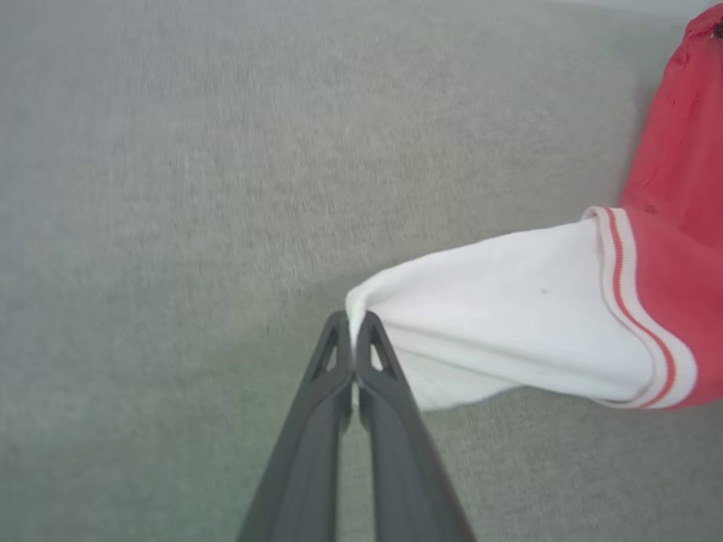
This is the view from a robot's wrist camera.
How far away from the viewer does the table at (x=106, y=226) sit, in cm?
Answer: 16.8 centimetres
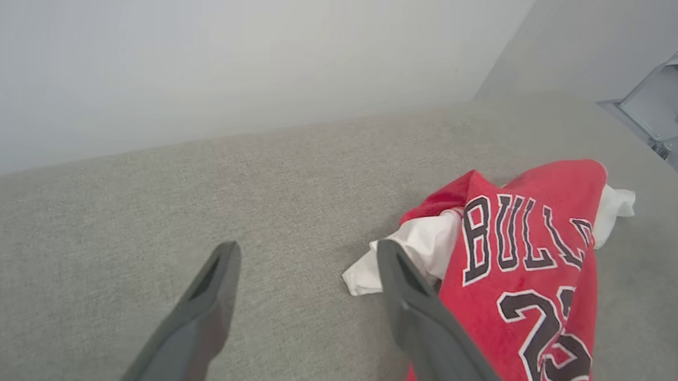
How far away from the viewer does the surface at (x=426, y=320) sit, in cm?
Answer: 7.5 centimetres
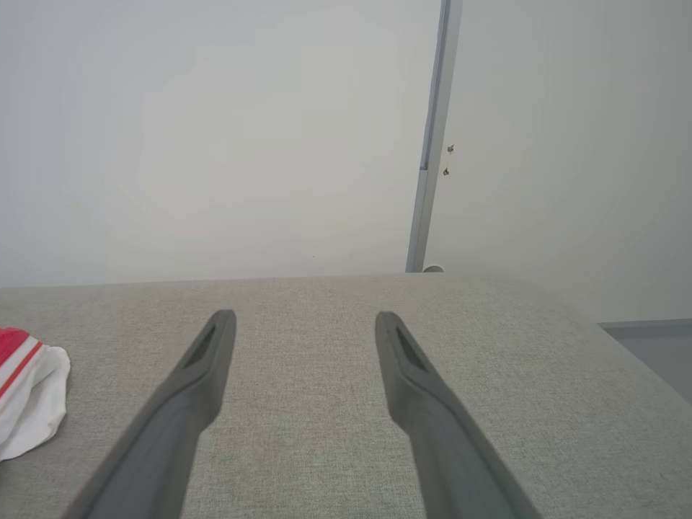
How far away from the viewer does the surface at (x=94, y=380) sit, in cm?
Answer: 24.8 centimetres
